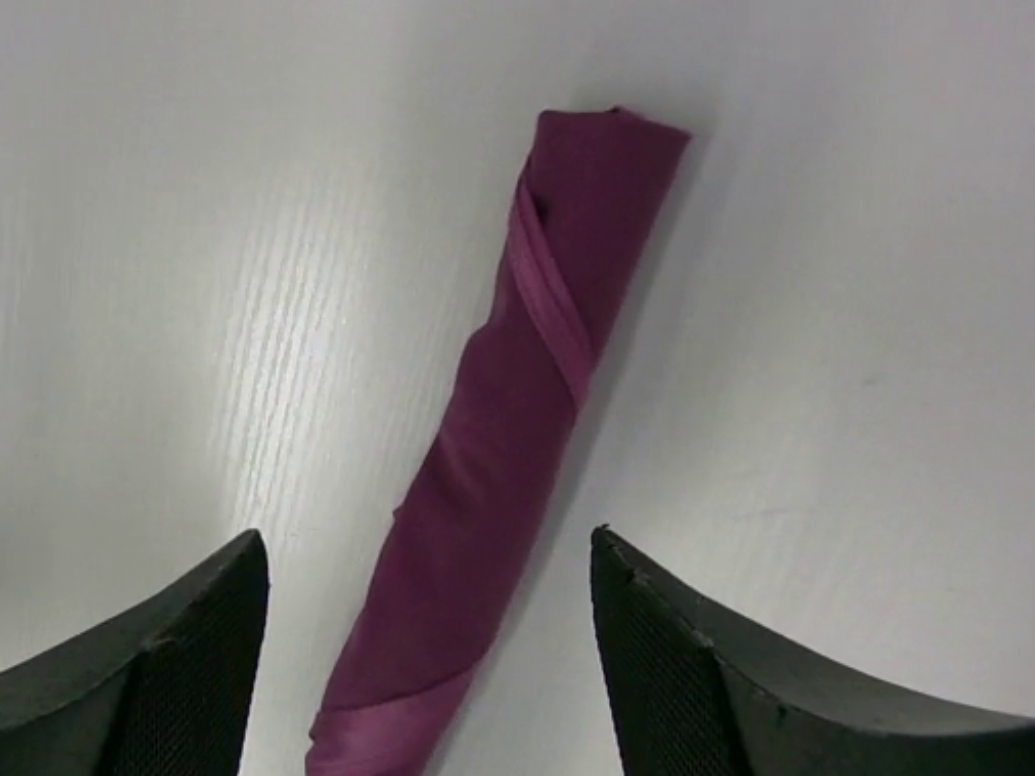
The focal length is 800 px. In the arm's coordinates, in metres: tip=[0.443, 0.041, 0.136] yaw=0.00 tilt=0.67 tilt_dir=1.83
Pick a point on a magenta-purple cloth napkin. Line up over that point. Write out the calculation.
Magenta-purple cloth napkin: pixel (600, 166)
Where the gripper would land: (494, 420)
Gap right in the picture ~ 0.029 m
Gap up in the picture ~ 0.073 m
Picture right, in the arm's axes = (cos(yaw), sin(yaw)) = (cos(0.00), sin(0.00)) = (1.000, 0.000)
Picture up, in the arm's axes = (-sin(yaw), cos(yaw)) = (0.000, 1.000)
Move = gap right * picture right + gap up * picture up = 0.029 * (1.000, 0.000) + 0.073 * (0.000, 1.000) = (0.029, 0.073) m
New position = tip + move = (0.443, 0.041) + (0.029, 0.073) = (0.472, 0.114) m
Distance to move = sqrt(0.029**2 + 0.073**2) = 0.079 m
Lined up to begin with (within 0.02 m)? 0.079 >= 0.02, so no
